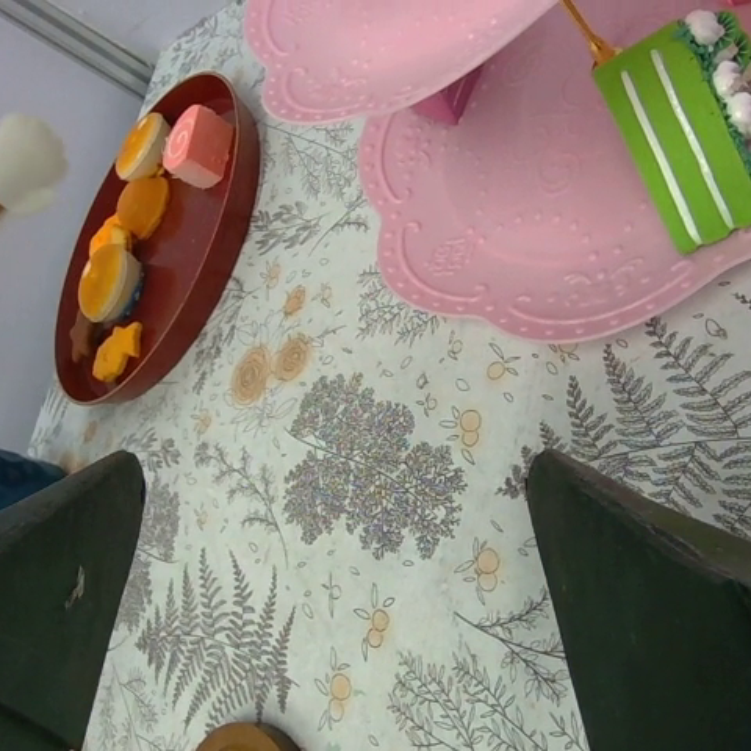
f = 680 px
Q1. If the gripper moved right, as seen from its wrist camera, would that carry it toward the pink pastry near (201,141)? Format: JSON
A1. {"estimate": "no"}

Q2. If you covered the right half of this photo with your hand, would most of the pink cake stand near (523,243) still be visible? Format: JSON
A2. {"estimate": "no"}

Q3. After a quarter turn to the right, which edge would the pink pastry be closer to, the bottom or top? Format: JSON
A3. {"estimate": "top"}

